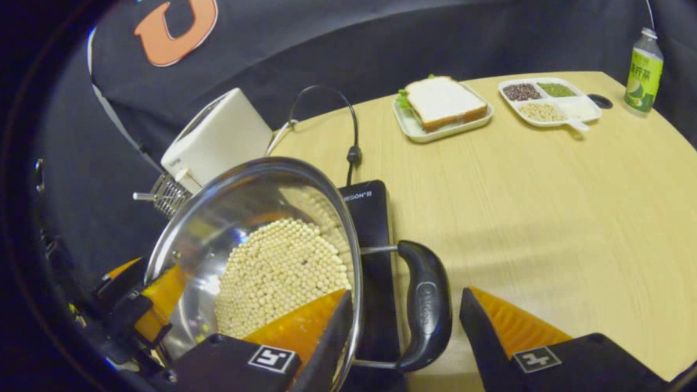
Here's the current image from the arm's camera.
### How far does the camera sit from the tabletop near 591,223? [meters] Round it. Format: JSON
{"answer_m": 0.17}

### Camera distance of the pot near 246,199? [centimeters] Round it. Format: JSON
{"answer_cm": 27}

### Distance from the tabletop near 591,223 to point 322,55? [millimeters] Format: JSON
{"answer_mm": 607}

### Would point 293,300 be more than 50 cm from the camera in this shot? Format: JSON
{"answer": false}

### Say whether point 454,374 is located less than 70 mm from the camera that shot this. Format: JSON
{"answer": false}

